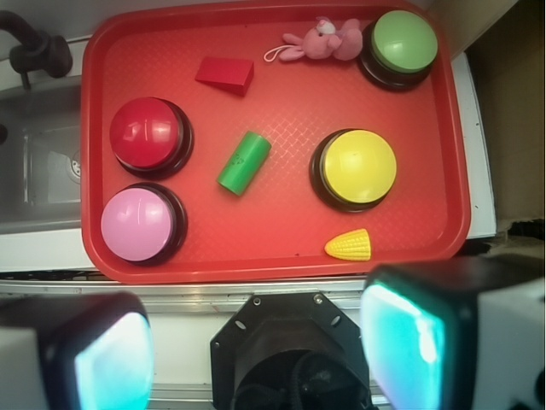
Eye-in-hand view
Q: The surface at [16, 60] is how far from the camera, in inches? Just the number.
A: 11.1
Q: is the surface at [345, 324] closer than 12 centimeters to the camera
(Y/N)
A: N.
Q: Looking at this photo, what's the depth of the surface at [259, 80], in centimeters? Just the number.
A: 31.1
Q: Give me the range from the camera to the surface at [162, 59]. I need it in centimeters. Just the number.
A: 31.1
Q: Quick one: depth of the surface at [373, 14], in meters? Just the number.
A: 0.308
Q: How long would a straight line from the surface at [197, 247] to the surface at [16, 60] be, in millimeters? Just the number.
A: 295
